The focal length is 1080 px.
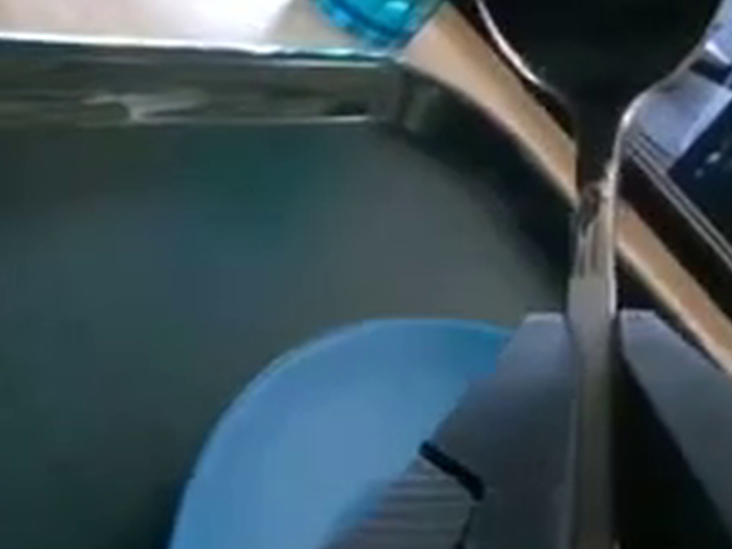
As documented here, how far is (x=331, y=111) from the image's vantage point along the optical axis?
448mm

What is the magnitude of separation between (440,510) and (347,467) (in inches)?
9.06

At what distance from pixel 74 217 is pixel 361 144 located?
0.153 m

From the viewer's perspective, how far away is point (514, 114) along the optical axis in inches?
22.94

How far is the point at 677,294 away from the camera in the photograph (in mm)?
521

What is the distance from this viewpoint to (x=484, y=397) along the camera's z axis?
8.6 cm

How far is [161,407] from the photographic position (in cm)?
29.8

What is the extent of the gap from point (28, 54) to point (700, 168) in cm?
289.7

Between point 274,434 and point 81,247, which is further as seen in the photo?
point 81,247

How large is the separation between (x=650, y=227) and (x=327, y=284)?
0.251 metres

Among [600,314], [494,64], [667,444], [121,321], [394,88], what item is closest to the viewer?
[667,444]

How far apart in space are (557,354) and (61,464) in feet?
0.655

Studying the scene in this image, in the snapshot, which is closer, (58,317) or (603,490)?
(603,490)

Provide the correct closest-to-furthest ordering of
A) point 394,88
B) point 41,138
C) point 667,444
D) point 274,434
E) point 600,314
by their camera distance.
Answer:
point 667,444 < point 600,314 < point 274,434 < point 41,138 < point 394,88

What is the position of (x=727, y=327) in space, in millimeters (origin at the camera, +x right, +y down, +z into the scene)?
(179, 27, 525)

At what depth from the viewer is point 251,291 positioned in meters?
0.350

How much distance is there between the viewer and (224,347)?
32.6cm

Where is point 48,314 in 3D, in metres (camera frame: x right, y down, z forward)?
(-0.083, 0.010, 0.300)

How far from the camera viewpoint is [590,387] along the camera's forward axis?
8.9cm

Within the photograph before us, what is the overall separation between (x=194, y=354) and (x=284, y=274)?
56 millimetres

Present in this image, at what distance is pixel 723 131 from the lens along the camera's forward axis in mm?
3004

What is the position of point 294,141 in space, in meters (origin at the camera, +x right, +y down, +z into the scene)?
(-0.027, -0.053, 0.428)
